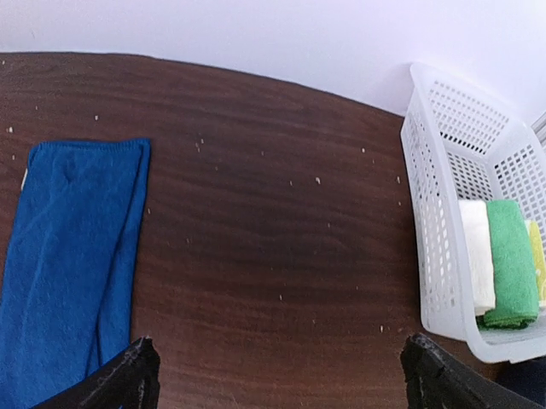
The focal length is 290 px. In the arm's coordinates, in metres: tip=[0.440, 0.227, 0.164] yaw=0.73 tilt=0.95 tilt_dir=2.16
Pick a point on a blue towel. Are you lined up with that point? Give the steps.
Blue towel: pixel (66, 289)
Where the gripper would land, going straight down: (247, 355)
Offset right in the image ≈ -0.164 m
Offset up in the image ≈ 0.038 m
Image right, in the arm's axes = (cos(yaw), sin(yaw)) = (cos(0.73), sin(0.73)) = (0.745, 0.667)
Image up, in the arm's axes = (-sin(yaw), cos(yaw)) = (-0.667, 0.745)
Move = offset right · image right + offset up · image up = -0.164 · (0.745, 0.667) + 0.038 · (-0.667, 0.745) = (-0.148, -0.081) m
Goal = tip + move = (0.440, 0.227) + (-0.148, -0.081) = (0.292, 0.146) m
Distance to move = √((-0.148)² + (-0.081)²) = 0.169 m
Lined up (within 0.02 m)? 0.169 ≥ 0.02, so no
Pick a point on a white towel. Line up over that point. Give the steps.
White towel: pixel (473, 209)
Where the gripper would land, going straight down: (247, 355)
Offset right in the image ≈ 0.246 m
Offset up in the image ≈ 0.133 m
Image right, in the arm's axes = (cos(yaw), sin(yaw)) = (cos(0.73), sin(0.73)) = (0.745, 0.667)
Image up, in the arm's axes = (-sin(yaw), cos(yaw)) = (-0.667, 0.745)
Move = offset right · image right + offset up · image up = 0.246 · (0.745, 0.667) + 0.133 · (-0.667, 0.745) = (0.095, 0.263) m
Goal = tip + move = (0.440, 0.227) + (0.095, 0.263) = (0.535, 0.490) m
Distance to move = √(0.095² + 0.263²) = 0.280 m
Lined up before moving (within 0.02 m)? 0.280 ≥ 0.02, so no
